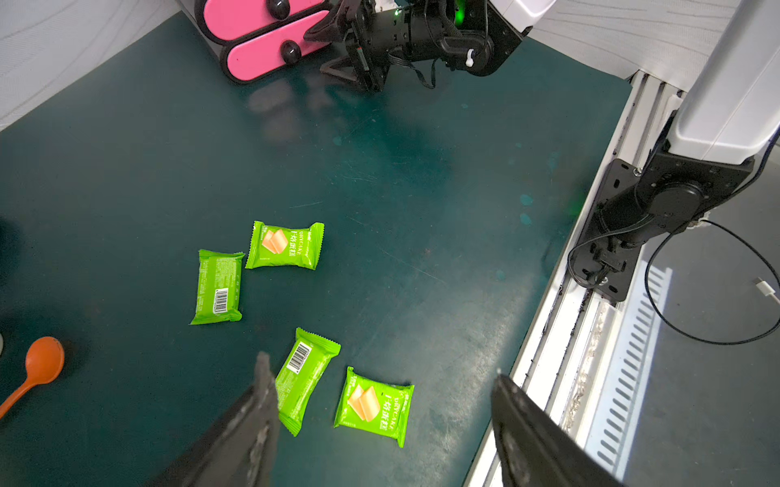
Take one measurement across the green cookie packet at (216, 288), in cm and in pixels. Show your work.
Real size ≈ 4.5 cm
Opposite edges: (197, 287), (239, 290)
Size in the image = √((239 − 197)² + (290 − 287)²) = 42 px
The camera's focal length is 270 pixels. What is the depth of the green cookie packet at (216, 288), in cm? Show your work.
Depth = focal length × real size / size in the image = 270 × 4.5 / 42 = 28.9 cm
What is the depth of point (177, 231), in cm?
33.7
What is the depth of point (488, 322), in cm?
32.1
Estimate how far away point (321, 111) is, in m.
0.412
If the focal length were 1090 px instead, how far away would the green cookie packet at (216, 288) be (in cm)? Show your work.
Depth = focal length × real size / size in the image = 1090 × 4.5 / 42 = 116.8 cm
